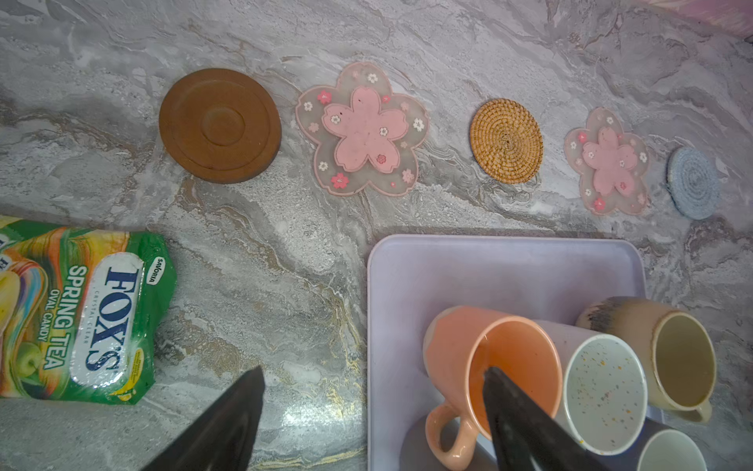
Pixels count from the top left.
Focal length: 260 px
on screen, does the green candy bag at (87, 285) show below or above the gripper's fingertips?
Above.
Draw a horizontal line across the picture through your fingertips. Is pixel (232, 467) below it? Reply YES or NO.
YES.
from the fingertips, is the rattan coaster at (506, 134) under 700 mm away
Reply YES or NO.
YES.
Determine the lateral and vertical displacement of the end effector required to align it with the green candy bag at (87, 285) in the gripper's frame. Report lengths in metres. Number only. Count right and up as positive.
-0.227, -0.042
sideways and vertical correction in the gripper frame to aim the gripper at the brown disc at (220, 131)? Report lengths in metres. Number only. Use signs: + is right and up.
-0.152, 0.052
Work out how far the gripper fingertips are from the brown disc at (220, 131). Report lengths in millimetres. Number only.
268
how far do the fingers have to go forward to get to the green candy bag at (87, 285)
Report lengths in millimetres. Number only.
106
